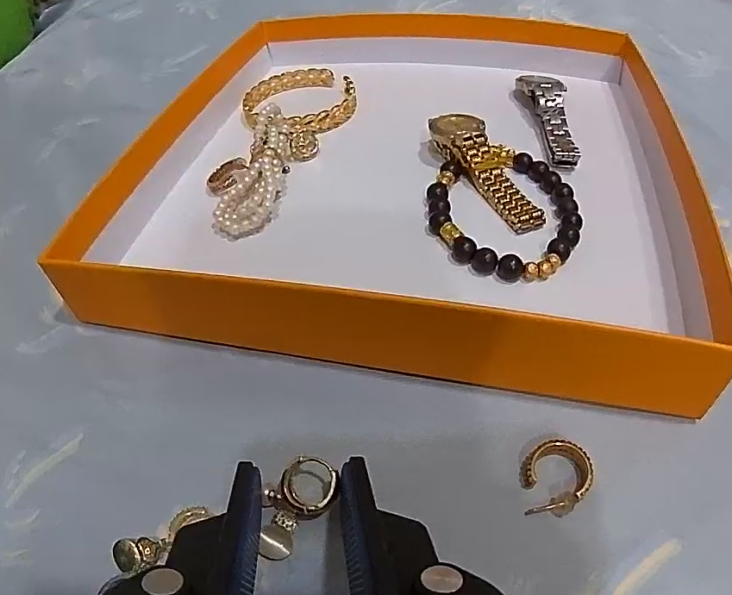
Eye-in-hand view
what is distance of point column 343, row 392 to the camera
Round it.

about 14 cm

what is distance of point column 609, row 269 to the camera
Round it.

about 17 cm

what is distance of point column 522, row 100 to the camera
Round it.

about 24 cm

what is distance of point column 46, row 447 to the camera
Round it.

about 14 cm

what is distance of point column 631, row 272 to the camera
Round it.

about 16 cm

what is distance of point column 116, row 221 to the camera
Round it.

about 18 cm

